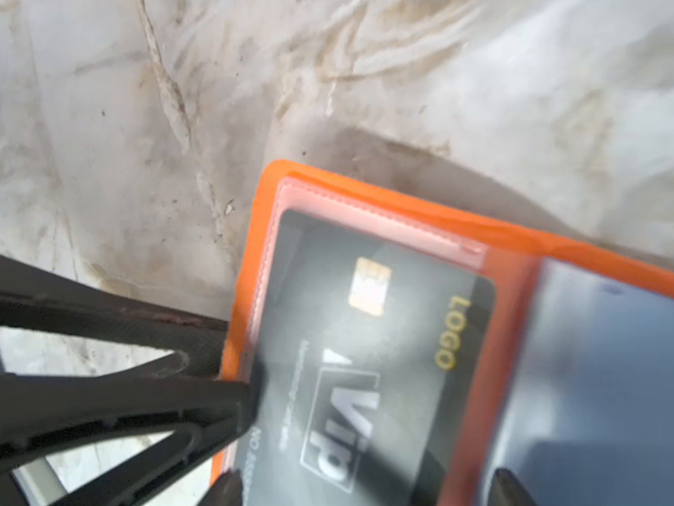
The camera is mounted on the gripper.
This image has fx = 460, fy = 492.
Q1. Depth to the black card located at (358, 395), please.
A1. I'd estimate 0.109 m.

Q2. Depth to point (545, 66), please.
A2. I'd estimate 0.099 m.

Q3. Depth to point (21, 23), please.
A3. I'd estimate 0.232 m.

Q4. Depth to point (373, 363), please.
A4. I'd estimate 0.106 m.

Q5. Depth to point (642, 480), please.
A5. I'd estimate 0.084 m.

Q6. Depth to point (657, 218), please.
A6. I'd estimate 0.088 m.

